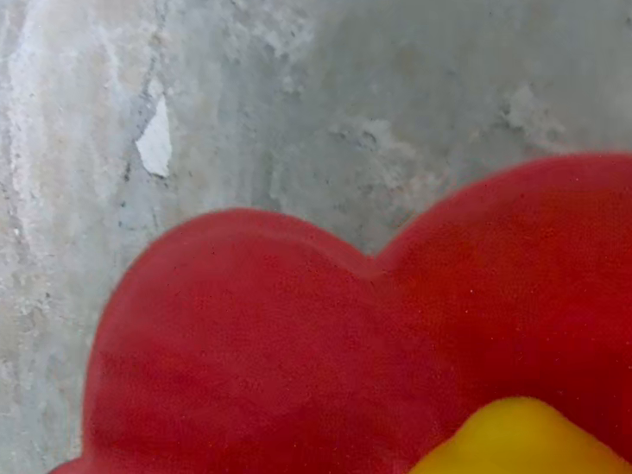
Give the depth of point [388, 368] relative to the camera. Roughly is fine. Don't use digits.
eleven centimetres
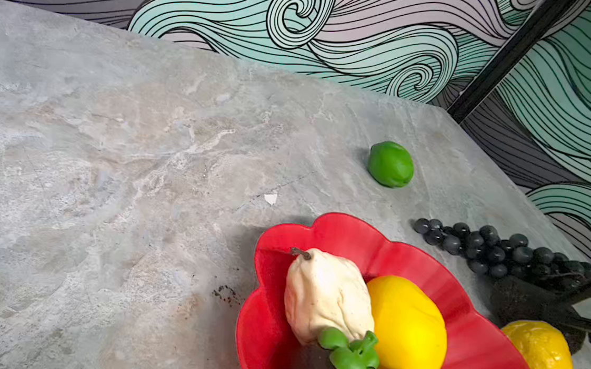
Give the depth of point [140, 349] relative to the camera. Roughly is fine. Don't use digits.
twenty-three centimetres
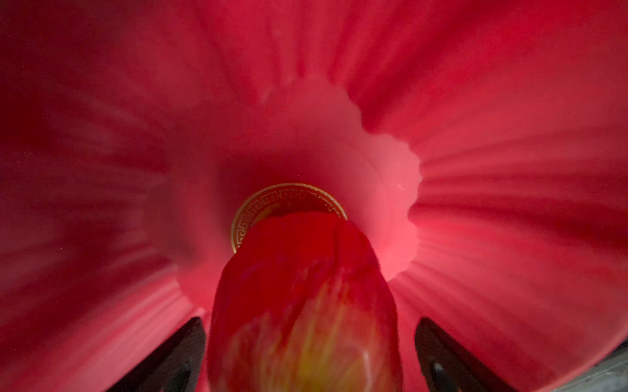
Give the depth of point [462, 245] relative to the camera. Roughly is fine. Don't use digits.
eleven centimetres
